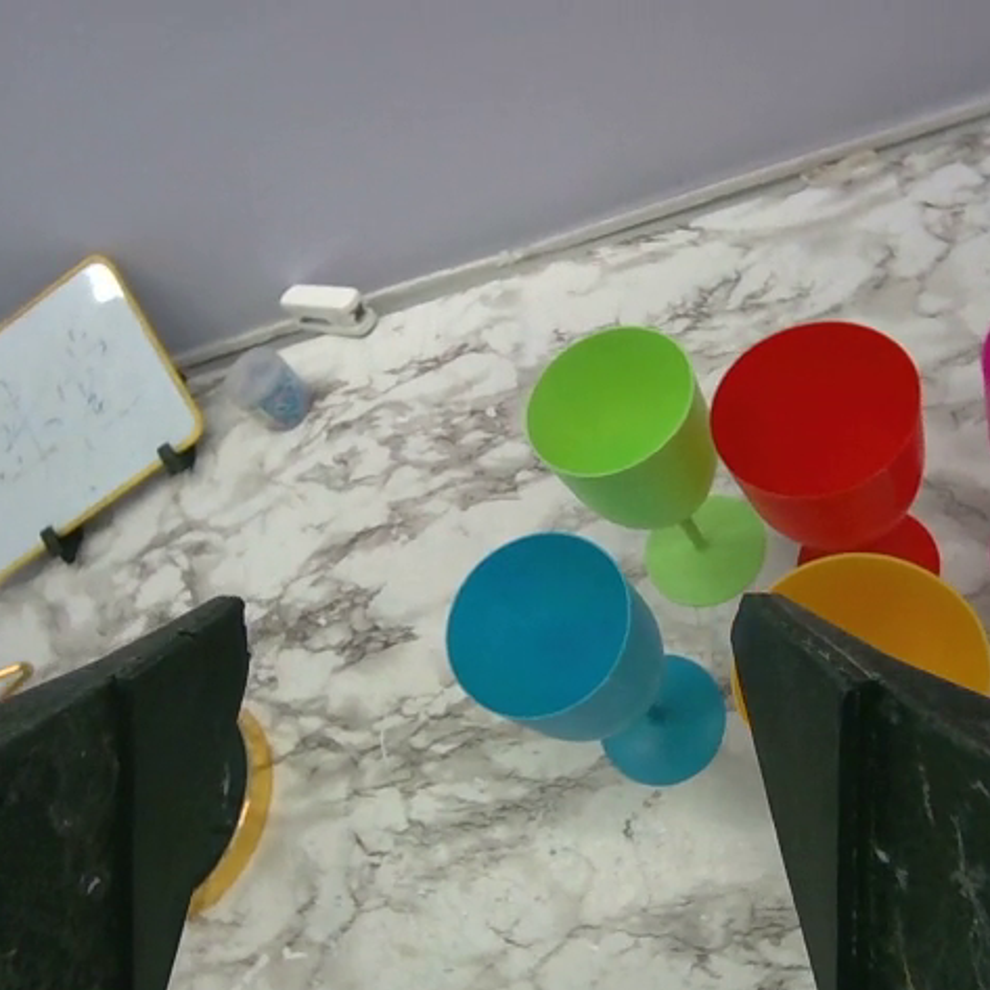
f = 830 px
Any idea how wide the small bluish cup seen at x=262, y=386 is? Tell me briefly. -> The small bluish cup seen at x=262, y=386: about 5.3 centimeters.
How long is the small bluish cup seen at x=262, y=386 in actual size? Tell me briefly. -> Probably 8.3 centimeters.
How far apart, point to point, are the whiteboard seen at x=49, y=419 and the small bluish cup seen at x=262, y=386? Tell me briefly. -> roughly 24.2 centimeters
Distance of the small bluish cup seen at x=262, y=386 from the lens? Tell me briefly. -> Estimated at 72.0 centimeters.
